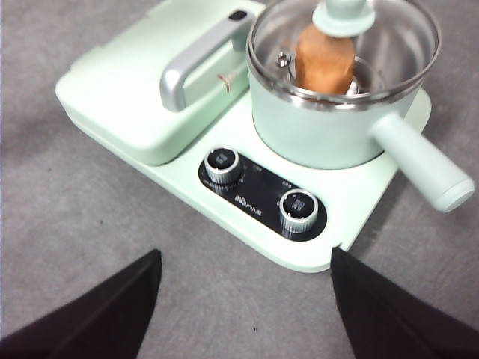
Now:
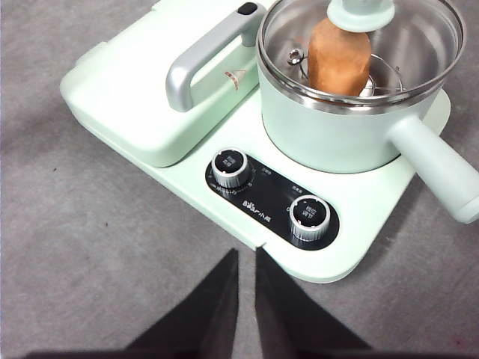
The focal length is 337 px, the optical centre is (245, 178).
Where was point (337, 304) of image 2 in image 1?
[326, 294]
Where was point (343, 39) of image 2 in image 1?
[328, 43]
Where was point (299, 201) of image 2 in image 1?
[288, 195]
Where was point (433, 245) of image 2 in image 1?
[416, 238]
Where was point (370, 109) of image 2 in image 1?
[354, 107]
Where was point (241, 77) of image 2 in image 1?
[232, 79]
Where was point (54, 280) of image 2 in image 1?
[50, 276]
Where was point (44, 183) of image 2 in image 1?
[39, 183]
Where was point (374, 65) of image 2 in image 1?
[358, 68]
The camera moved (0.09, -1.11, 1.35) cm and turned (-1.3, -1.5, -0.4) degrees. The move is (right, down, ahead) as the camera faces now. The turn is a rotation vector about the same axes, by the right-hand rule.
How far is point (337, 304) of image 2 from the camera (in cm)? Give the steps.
In image 1: (326, 294)
Lens distortion: small
With the camera's turn undone = (326, 294) rotated by (1.3, 1.5, 0.4) degrees = (334, 287)
Parallax in y = 287 - 304 = -17 px
Pixels from centre = 287 - 178 = 109 px
Depth = (focal length * move down - pixels from centre * move ahead) / parallax = (337 * (-1.11) - 109 * 1.35) / (-17) = (-374.07 - 147.15) / (-17) = -521.22 / (-17) = 30.7 cm
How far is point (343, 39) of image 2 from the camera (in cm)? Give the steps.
In image 1: (328, 43)
Lens distortion: small
With the camera's turn undone = (328, 43) rotated by (1.3, 1.5, 0.4) degrees = (339, 34)
Parallax in y = 34 - 39 = -5 px, too small to triangulate
Estimated depth ≈ 27.5 cm
